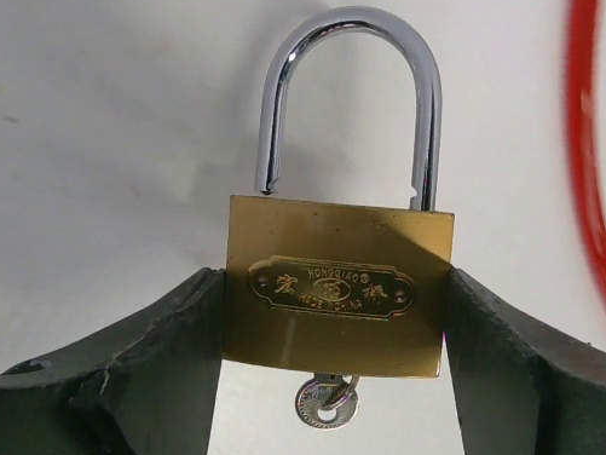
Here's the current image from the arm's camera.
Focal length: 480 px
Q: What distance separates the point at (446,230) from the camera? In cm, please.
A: Estimated at 13.5 centimeters.
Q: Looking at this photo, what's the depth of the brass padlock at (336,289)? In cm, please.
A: Depth: 13.5 centimeters.
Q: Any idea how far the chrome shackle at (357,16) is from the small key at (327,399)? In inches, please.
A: ~4.6 inches
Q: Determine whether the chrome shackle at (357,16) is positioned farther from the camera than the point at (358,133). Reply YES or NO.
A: NO
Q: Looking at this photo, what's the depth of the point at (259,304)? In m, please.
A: The point at (259,304) sits about 0.137 meters away.
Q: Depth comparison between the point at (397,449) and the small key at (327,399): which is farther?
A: The farther one is the point at (397,449).
